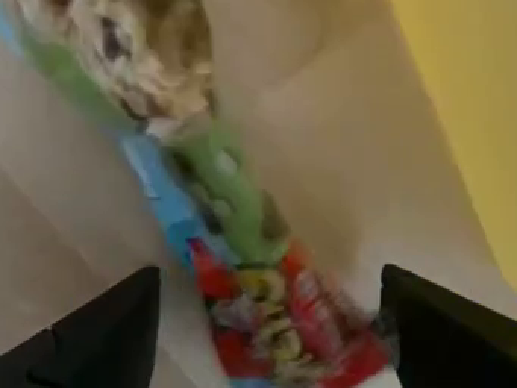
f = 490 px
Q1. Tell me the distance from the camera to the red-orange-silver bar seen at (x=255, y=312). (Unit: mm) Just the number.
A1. 106

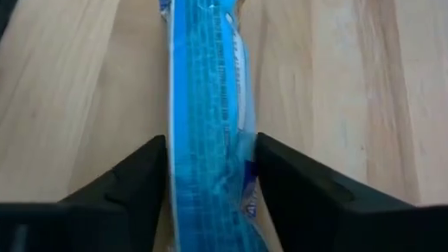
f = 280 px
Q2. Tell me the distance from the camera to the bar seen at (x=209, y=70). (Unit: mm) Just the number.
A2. 86

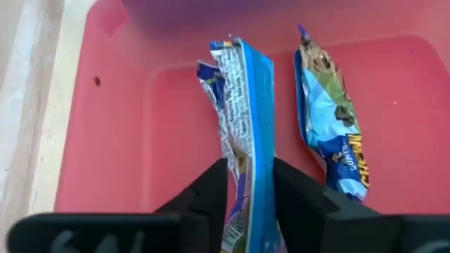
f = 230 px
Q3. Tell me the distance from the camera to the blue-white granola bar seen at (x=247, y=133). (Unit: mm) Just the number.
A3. 95

